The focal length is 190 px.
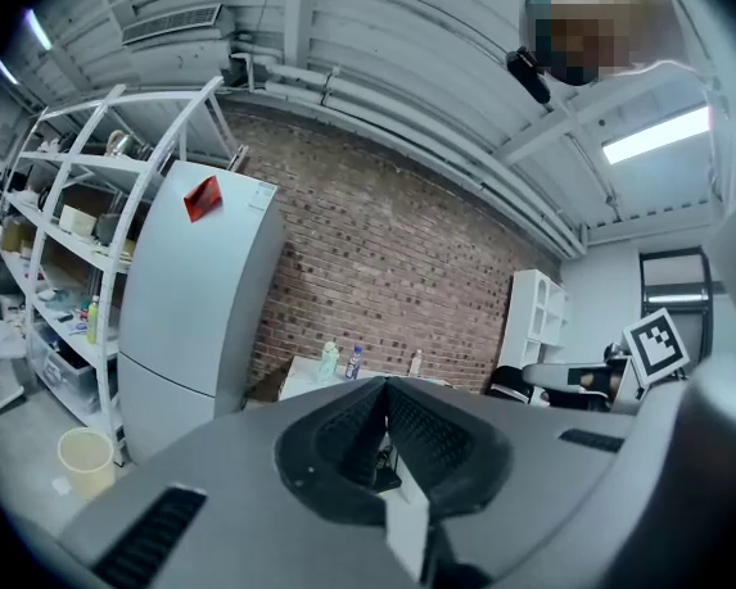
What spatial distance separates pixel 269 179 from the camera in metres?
1.171

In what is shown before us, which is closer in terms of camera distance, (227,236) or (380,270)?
(227,236)

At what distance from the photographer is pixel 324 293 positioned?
1278 millimetres

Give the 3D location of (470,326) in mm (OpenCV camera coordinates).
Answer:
(908, 293, 1587)

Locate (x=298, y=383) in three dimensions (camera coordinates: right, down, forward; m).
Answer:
(-0.330, 0.420, 0.860)

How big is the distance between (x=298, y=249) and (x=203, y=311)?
29.80 inches

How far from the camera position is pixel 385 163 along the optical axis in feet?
4.572

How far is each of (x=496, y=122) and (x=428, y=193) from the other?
89.2 centimetres

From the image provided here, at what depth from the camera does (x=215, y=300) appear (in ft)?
1.940

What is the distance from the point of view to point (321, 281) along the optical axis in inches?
50.11

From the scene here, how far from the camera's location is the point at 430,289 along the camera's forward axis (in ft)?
4.859

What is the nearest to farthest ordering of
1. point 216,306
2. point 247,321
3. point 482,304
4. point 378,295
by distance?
point 216,306, point 247,321, point 378,295, point 482,304

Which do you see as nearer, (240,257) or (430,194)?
(240,257)

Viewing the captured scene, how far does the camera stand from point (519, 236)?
180.4 cm

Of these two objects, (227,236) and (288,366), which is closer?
(227,236)

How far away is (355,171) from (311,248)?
2.279 feet

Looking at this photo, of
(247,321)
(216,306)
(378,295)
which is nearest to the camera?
(216,306)

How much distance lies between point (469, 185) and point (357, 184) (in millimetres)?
1101

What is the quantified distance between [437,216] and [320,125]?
1245 millimetres

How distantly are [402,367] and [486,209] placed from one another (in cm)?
171.1

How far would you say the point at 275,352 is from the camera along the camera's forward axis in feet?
3.920

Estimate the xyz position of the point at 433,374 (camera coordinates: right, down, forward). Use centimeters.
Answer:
(53.0, 65.9, 148.7)

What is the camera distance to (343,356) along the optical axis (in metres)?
1.308
